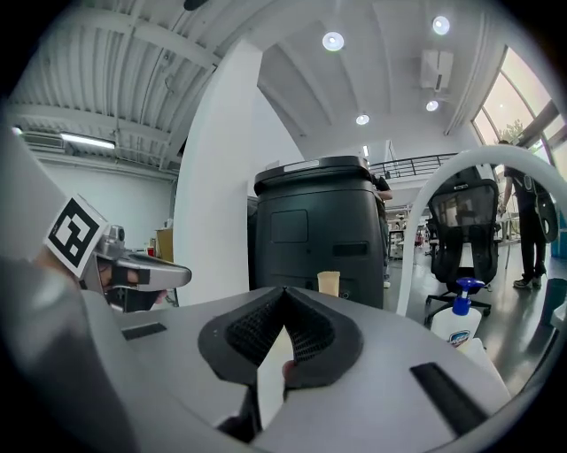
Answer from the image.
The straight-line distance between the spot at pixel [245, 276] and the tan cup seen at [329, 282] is 36.9 centimeters.
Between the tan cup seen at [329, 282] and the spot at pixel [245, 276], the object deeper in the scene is the spot at pixel [245, 276].
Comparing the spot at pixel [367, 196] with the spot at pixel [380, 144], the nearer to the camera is the spot at pixel [367, 196].
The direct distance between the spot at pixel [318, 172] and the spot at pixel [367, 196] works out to 20.4 centimeters.
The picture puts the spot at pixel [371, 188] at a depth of 46.6 centimeters.
